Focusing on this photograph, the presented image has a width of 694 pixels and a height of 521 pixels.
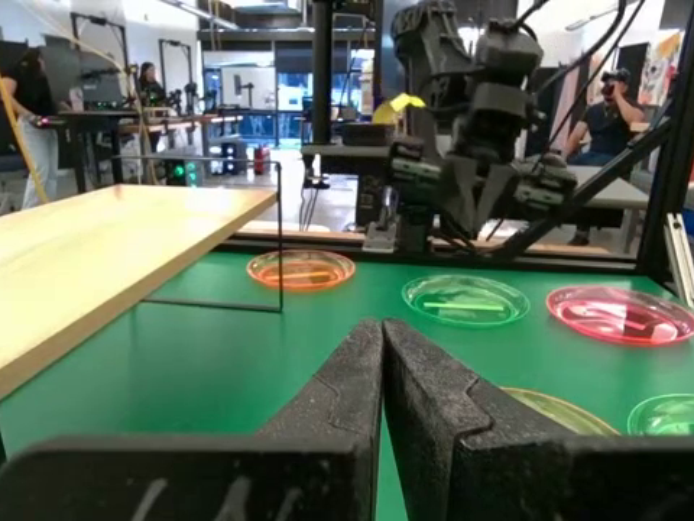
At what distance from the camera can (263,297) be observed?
613 mm

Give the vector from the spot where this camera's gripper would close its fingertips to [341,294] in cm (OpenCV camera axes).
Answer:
(-1.5, 2.6, 52.1)

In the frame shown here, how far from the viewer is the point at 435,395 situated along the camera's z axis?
69mm

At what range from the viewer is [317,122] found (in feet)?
3.776

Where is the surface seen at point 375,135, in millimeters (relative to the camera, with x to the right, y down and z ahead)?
(69, -308, 1159)

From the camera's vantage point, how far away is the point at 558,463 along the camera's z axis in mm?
37

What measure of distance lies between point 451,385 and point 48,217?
41.6cm

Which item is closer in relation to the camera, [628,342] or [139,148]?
[628,342]

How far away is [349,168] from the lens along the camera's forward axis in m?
1.129

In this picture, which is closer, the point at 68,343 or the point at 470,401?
the point at 470,401

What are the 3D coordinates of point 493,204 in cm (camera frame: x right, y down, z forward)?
(14.1, -5.3, 45.3)

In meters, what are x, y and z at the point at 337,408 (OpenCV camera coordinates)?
(-0.001, 0.021, 0.065)

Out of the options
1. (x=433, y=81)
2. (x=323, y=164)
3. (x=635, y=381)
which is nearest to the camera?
(x=635, y=381)

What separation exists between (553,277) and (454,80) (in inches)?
13.62

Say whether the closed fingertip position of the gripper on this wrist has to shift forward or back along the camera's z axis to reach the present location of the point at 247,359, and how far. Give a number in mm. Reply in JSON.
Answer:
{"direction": "forward", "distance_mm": 358}

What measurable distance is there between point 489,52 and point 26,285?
44.7 centimetres

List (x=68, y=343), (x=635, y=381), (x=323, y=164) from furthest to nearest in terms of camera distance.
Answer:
(x=323, y=164)
(x=635, y=381)
(x=68, y=343)

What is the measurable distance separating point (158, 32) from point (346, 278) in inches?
195.28

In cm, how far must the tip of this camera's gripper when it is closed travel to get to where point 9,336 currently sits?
17.4

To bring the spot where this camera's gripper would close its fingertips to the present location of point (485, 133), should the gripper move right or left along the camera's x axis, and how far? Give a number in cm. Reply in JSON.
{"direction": "right", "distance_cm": 12.9}

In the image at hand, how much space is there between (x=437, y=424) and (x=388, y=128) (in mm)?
1156

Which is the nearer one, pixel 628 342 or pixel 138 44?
pixel 628 342

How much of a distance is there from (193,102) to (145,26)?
86.4 cm

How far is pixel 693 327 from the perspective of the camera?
535mm

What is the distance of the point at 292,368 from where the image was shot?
0.455 meters

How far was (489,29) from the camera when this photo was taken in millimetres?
486

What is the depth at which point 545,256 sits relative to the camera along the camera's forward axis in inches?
30.50
